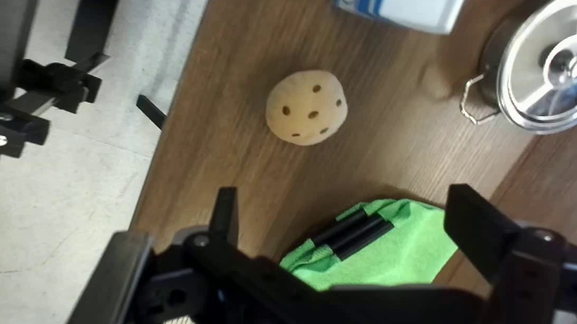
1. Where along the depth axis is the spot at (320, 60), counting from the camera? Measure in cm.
27.1 centimetres
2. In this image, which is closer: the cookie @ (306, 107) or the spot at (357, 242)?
the cookie @ (306, 107)
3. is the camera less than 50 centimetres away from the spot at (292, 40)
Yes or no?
yes
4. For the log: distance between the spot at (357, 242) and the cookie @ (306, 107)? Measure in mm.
130 millimetres
